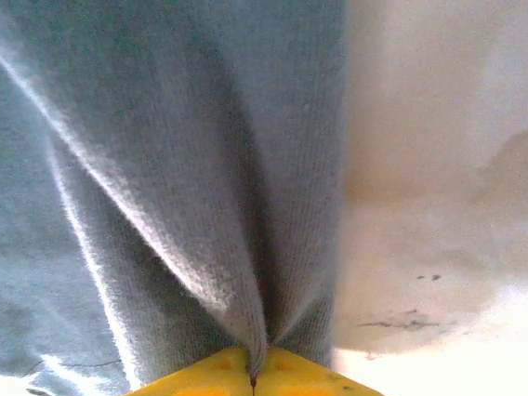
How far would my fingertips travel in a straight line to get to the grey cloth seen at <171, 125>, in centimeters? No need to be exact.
The fingertips are 6 cm from the grey cloth seen at <171, 125>.
